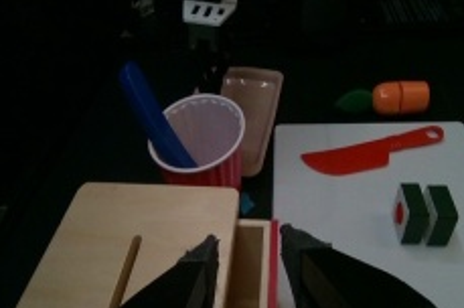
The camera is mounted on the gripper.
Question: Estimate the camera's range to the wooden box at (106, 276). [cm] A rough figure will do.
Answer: about 22 centimetres

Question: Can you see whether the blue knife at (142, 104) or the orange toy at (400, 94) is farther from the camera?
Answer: the orange toy

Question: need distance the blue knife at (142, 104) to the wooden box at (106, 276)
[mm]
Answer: about 130 millimetres

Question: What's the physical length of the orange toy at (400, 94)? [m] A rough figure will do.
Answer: about 0.07 metres

